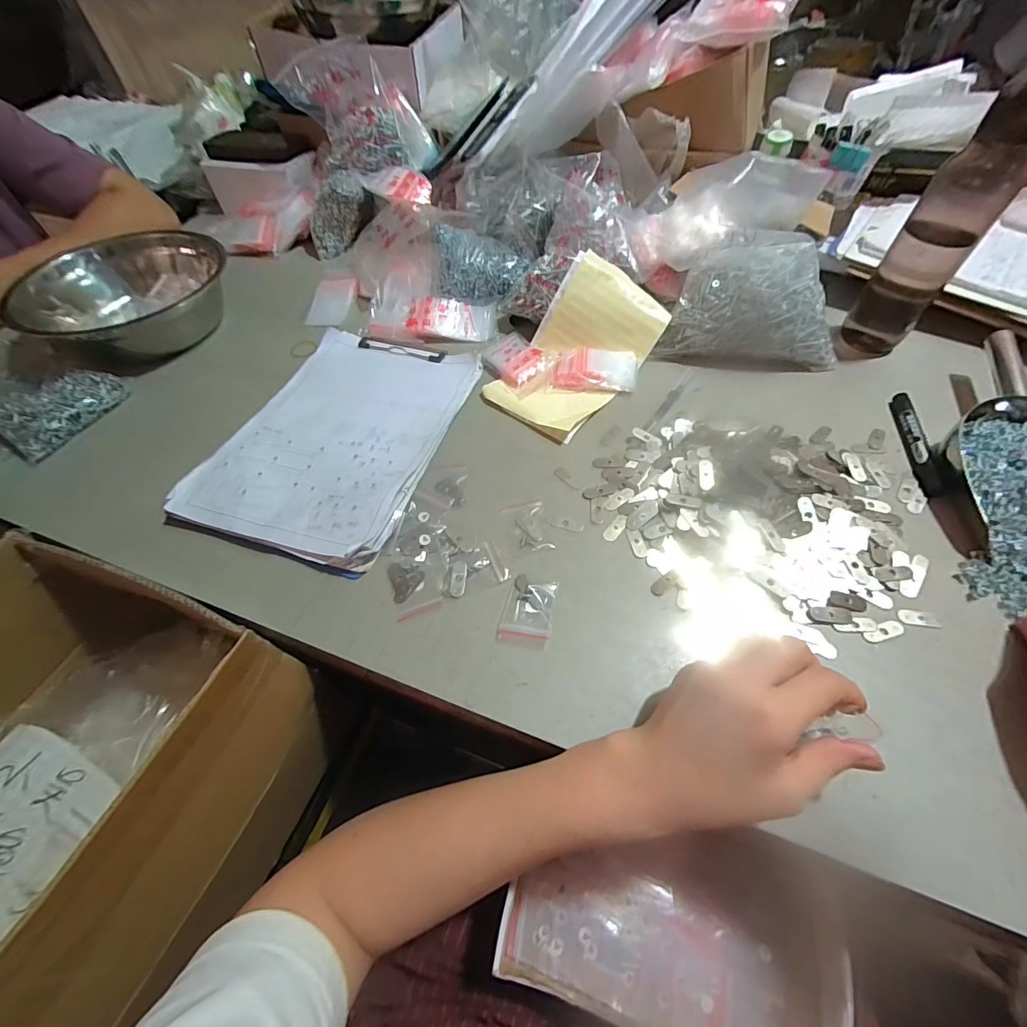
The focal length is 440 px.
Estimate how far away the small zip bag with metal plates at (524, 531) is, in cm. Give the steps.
Edges: (519, 504), (532, 553)
Real span parallel to the image plane ≈ 4.7 cm
Span in the image = √((532 − 519)² + (553 − 504)²) = 51 px
Distance = focal length × real span / span in the image = 440 × 4.7 / 51 = 40.5 cm
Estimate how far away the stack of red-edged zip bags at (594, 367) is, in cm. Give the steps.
Edges: (551, 367), (638, 371)
Real span parallel to the image plane ≈ 10.2 cm
Span in the image = √((638 − 551)² + (371 − 367)²) = 87 px
Distance = focal length × real span / span in the image = 440 × 10.2 / 87 = 51.6 cm
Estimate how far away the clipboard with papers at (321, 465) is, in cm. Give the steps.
Edges: (164, 508), (478, 361)
Real span parallel to the image plane ≈ 37.6 cm
Span in the image = √((478 − 164)² + (508 − 361)²) = 347 px
Distance = focal length × real span / span in the image = 440 × 37.6 / 347 = 47.7 cm
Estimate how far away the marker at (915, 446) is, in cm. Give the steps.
Edges: (897, 393), (936, 497)
Real span parallel to the image plane ≈ 11.2 cm
Span in the image = √((936 − 897)² + (497 − 393)²) = 111 px
Distance = focal length × real span / span in the image = 440 × 11.2 / 111 = 44.4 cm
